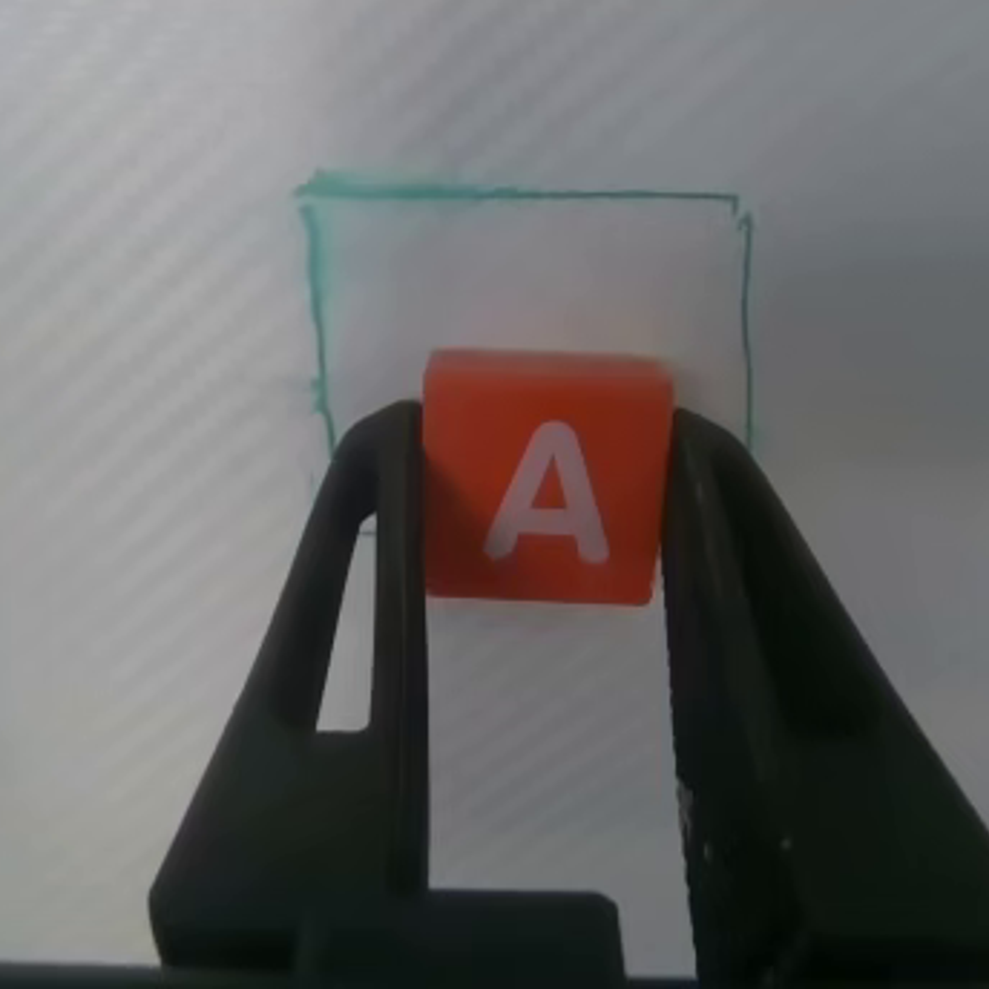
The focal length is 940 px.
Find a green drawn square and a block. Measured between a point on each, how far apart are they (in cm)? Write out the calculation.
Green drawn square: at (530, 208), depth ≈ 11.9 cm
Block: at (547, 478), depth ≈ 11.6 cm
Gap across the image ≈ 3.5 cm
Depth gap = 11.9 - 11.6 = 0.3 cm
Distance = sqrt(gap across the image^2 + depth gap^2) = sqrt(3.5^2 + 0.3^2) = 3.5 cm
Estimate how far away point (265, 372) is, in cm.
12.6
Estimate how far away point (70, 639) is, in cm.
13.9
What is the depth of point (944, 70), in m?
0.114
